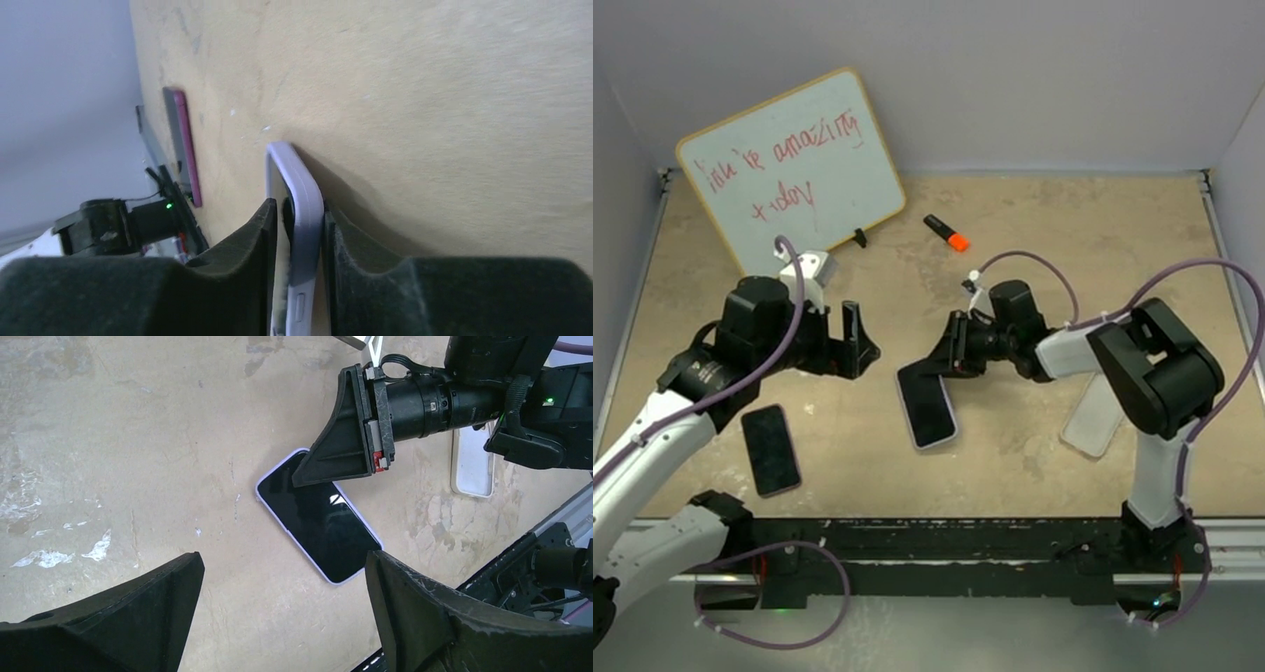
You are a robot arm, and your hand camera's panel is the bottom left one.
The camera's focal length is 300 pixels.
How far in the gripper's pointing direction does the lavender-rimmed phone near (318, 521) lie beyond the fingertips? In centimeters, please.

13.6cm

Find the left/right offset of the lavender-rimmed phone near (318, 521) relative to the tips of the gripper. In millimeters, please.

right by 27mm

